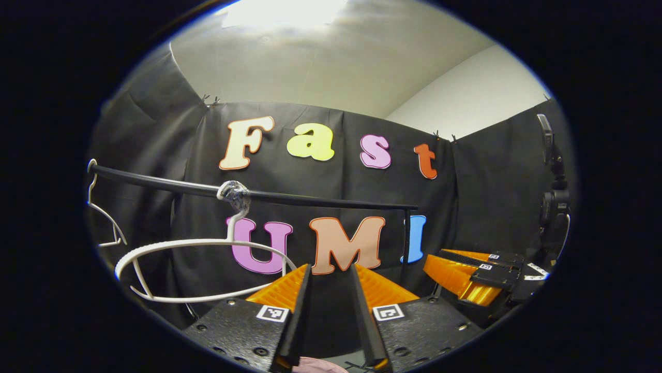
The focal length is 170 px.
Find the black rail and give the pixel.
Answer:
(309, 200)

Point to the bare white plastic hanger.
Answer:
(172,245)

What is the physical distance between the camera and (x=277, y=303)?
0.224 ft
